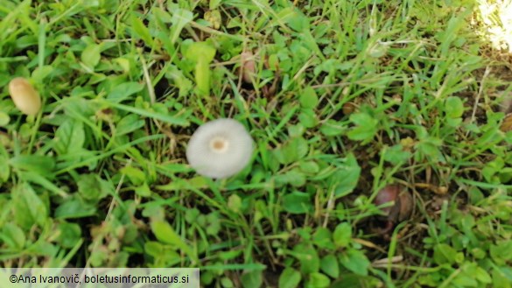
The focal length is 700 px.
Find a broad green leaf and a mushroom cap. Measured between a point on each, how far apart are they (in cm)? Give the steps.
Broad green leaf: at (171, 237), depth ≈ 32.0 cm
Mushroom cap: at (220, 148), depth ≈ 34.0 cm
Difference in the image plane ≈ 4.6 cm
Depth difference = 34.0 − 32.0 = 2.0 cm
Straight-line distance = √(difference in the image plane² + depth difference²) = √(4.6² + 2.0²) = 5.0 cm
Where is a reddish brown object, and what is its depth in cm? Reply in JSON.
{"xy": [396, 207], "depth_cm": 35.9}
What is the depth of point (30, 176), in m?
0.34
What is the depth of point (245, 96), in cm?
38.3
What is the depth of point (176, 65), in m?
0.38
